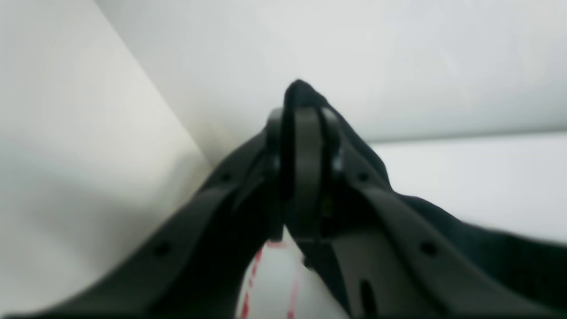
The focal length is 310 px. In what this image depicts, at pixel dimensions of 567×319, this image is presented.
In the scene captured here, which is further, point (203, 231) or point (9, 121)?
point (9, 121)

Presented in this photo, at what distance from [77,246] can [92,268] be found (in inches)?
2.28

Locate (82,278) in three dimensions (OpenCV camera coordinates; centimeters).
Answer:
(-38.6, 22.8, 62.2)

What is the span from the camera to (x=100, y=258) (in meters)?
0.658

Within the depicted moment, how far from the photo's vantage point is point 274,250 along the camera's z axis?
54.3 centimetres

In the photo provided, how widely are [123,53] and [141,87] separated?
0.082 meters

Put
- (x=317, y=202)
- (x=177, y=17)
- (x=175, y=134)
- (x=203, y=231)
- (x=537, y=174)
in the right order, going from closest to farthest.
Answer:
(x=203, y=231), (x=317, y=202), (x=537, y=174), (x=177, y=17), (x=175, y=134)

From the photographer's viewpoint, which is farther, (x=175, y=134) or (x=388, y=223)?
(x=175, y=134)

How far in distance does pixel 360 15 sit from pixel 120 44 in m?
0.515

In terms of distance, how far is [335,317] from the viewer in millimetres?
440

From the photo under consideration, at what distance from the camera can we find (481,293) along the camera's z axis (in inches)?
2.07

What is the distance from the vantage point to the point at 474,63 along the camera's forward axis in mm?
493

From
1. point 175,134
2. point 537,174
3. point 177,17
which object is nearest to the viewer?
point 537,174

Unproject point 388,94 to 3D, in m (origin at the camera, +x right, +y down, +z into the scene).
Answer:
(0.202, -0.125, 0.584)

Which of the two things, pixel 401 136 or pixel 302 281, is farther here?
pixel 401 136

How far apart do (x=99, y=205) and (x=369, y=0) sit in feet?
2.108

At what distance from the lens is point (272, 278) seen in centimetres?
51.0

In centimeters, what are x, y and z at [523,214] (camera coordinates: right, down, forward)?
(35.5, 8.2, 44.0)

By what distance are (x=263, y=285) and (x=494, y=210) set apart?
379 millimetres

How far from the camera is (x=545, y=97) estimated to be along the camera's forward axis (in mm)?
502

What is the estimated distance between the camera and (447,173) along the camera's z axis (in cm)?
53.0

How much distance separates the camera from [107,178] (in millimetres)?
671

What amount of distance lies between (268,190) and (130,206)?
28.50 inches
